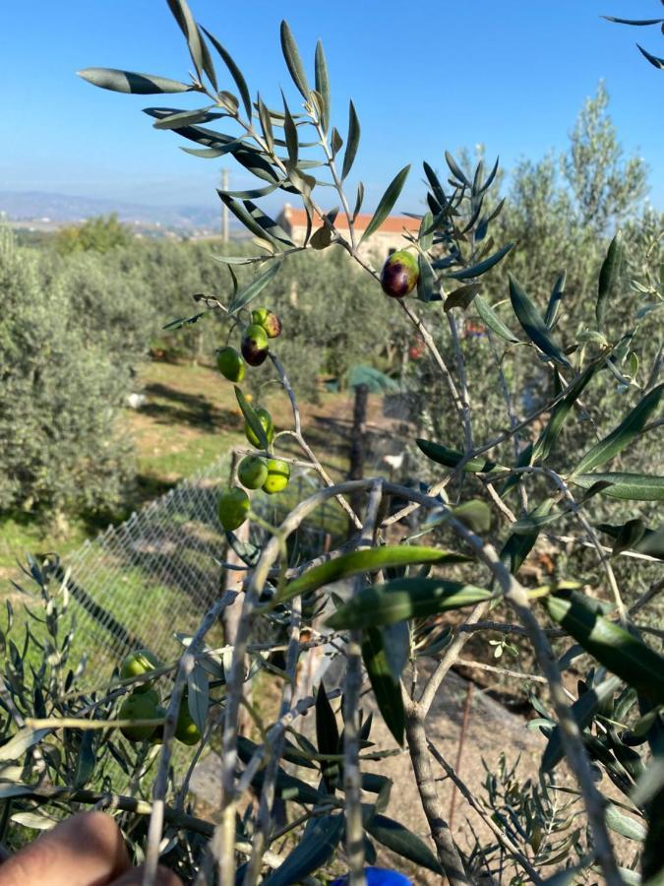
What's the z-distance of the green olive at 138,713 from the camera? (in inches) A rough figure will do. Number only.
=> 14
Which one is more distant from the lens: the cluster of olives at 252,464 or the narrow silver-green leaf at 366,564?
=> cluster of olives
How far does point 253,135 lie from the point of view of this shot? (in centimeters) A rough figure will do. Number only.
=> 36
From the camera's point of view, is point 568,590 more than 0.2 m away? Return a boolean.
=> true
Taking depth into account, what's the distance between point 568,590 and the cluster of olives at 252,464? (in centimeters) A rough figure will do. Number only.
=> 15
